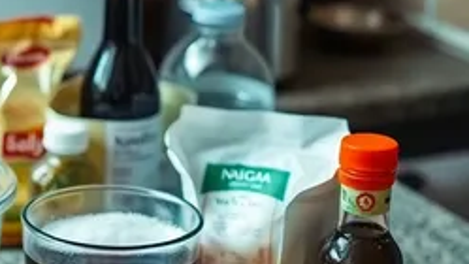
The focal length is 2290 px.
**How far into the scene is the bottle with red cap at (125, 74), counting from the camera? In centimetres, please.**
~135.8 centimetres.

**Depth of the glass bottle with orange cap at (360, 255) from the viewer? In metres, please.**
~1.227 metres.

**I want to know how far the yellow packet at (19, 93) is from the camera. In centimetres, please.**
~140.7 centimetres.

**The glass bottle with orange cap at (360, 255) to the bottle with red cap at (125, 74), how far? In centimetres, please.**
~21.0 centimetres.

